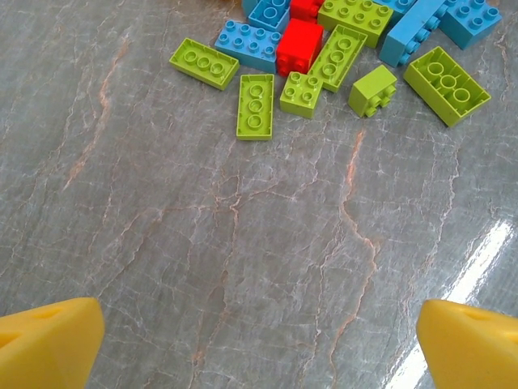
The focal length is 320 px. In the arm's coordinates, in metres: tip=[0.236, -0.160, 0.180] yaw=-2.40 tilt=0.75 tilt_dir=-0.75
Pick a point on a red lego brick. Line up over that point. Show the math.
Red lego brick: pixel (299, 48)
Going straight down, the gripper lands at: (277, 300)
Gap right in the image ~ 0.026 m
Gap up in the image ~ 0.213 m
Image right, in the arm's axes = (cos(yaw), sin(yaw)) = (cos(-2.40), sin(-2.40)) = (-0.737, -0.675)
Image up, in the arm's axes = (-sin(yaw), cos(yaw)) = (0.675, -0.737)
Move = gap right * image right + gap up * image up = 0.026 * (-0.737, -0.675) + 0.213 * (0.675, -0.737) = (0.125, -0.175) m
New position = tip + move = (0.236, -0.160) + (0.125, -0.175) = (0.361, -0.335) m
Distance to move = sqrt(0.125**2 + (-0.175)**2) = 0.215 m
Lined up to begin with (within 0.02 m)? 0.215 >= 0.02, so no
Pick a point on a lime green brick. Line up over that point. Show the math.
Lime green brick: pixel (214, 68)
Going straight down, the gripper lands at: (277, 300)
Gap right in the image ~ -0.055 m
Gap up in the image ~ 0.216 m
Image right, in the arm's axes = (cos(yaw), sin(yaw)) = (cos(-2.40), sin(-2.40)) = (-0.737, -0.675)
Image up, in the arm's axes = (-sin(yaw), cos(yaw)) = (0.675, -0.737)
Move = gap right * image right + gap up * image up = -0.055 * (-0.737, -0.675) + 0.216 * (0.675, -0.737) = (0.186, -0.122) m
New position = tip + move = (0.236, -0.160) + (0.186, -0.122) = (0.422, -0.282) m
Distance to move = sqrt(0.186**2 + (-0.122)**2) = 0.222 m
Lined up to begin with (within 0.02 m)? 0.222 >= 0.02, so no
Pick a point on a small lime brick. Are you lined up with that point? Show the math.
Small lime brick: pixel (301, 92)
Going straight down, the gripper lands at: (277, 300)
Gap right in the image ~ 0.026 m
Gap up in the image ~ 0.177 m
Image right, in the arm's axes = (cos(yaw), sin(yaw)) = (cos(-2.40), sin(-2.40)) = (-0.737, -0.675)
Image up, in the arm's axes = (-sin(yaw), cos(yaw)) = (0.675, -0.737)
Move = gap right * image right + gap up * image up = 0.026 * (-0.737, -0.675) + 0.177 * (0.675, -0.737) = (0.100, -0.148) m
New position = tip + move = (0.236, -0.160) + (0.100, -0.148) = (0.336, -0.308) m
Distance to move = sqrt(0.100**2 + (-0.148)**2) = 0.179 m
Lined up (within 0.02 m)? 0.179 >= 0.02, so no
